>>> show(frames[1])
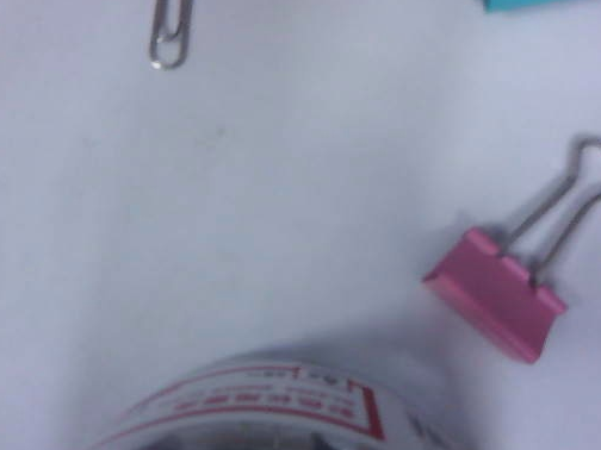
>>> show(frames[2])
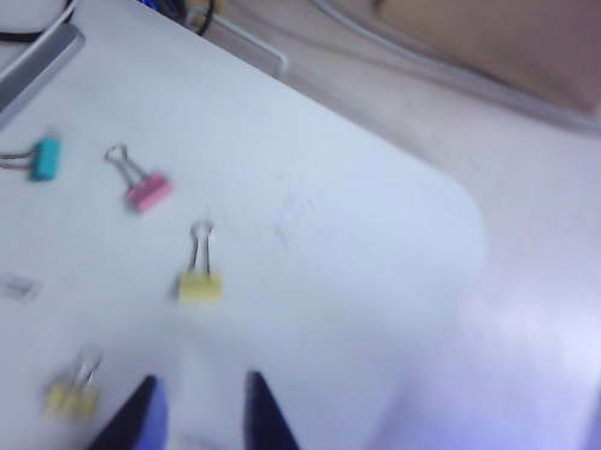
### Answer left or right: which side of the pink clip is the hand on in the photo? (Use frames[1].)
left

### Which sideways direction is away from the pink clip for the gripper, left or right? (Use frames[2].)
right

